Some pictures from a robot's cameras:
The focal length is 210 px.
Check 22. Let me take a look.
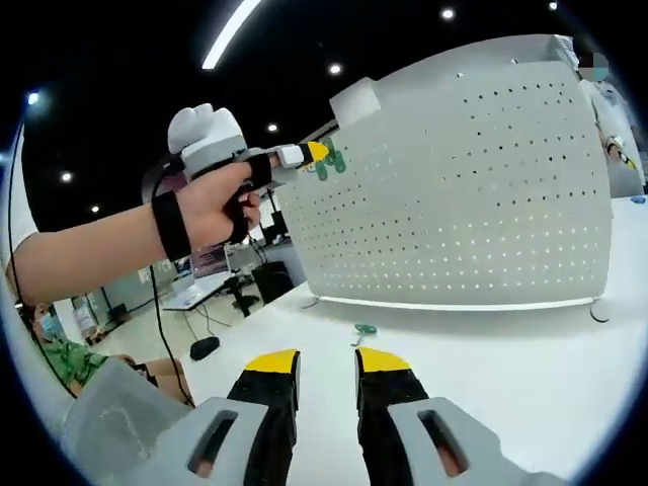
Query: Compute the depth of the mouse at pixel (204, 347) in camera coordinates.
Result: 451mm
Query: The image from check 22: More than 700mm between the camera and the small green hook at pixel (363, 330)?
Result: no
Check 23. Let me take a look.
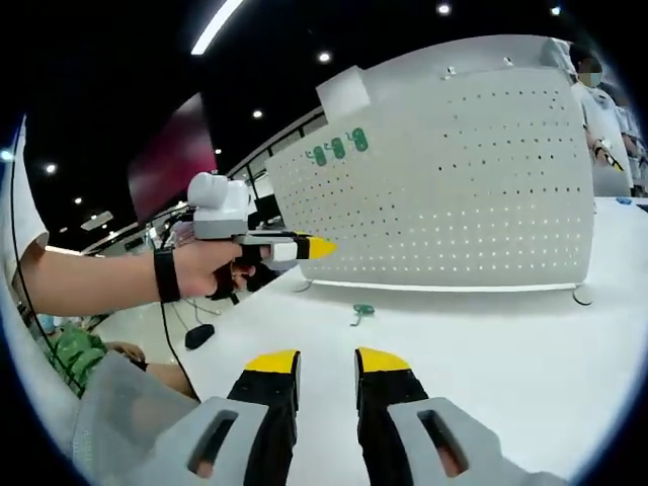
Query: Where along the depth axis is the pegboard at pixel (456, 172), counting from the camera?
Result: 280mm
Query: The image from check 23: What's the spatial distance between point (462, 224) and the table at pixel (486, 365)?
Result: 226mm
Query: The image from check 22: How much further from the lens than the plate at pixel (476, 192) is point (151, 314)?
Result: 3329mm
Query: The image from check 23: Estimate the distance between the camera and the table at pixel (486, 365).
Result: 185mm
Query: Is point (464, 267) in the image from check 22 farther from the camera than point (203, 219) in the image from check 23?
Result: yes
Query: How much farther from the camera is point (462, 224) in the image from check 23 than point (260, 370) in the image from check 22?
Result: 229mm
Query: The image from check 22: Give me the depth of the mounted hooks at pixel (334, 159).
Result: 393mm
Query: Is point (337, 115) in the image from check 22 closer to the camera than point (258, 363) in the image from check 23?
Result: no
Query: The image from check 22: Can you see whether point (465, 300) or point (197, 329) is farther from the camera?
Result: point (197, 329)
